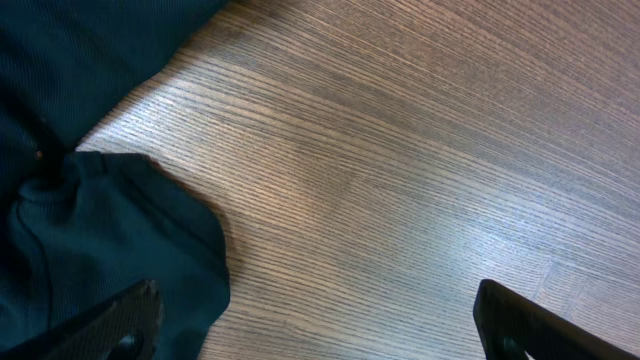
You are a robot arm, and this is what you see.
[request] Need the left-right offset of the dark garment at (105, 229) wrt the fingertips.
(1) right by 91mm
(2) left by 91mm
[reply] 2
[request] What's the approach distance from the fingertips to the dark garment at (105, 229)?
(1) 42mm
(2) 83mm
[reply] 1
